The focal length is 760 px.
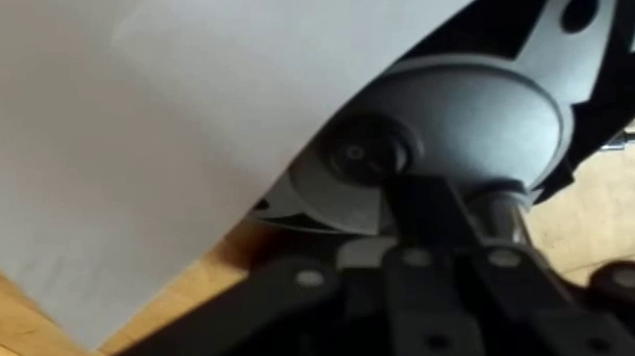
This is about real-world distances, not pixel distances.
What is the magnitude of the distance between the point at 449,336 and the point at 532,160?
0.083 m

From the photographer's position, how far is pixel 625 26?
6.64 inches

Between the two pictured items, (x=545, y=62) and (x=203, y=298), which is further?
(x=203, y=298)

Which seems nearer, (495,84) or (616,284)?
(616,284)

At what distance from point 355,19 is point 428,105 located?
26mm

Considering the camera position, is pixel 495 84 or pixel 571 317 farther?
pixel 495 84

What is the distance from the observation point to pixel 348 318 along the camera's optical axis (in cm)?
12.3

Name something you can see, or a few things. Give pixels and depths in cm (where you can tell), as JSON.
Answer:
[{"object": "white paper", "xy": [69, 29]}, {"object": "round black button", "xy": [369, 149], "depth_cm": 16.4}]

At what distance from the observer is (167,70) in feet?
0.452

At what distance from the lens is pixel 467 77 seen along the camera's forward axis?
0.157m

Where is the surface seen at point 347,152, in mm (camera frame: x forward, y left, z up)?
(164, -6, 6)

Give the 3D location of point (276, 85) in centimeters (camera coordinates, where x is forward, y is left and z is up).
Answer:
(14.4, 0.8, 1.8)

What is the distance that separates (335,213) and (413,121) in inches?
1.26

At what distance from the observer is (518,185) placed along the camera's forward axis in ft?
0.580

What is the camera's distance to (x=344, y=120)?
0.159 metres

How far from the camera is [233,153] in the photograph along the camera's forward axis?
0.481ft

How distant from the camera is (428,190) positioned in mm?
160

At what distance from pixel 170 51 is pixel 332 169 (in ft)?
0.160
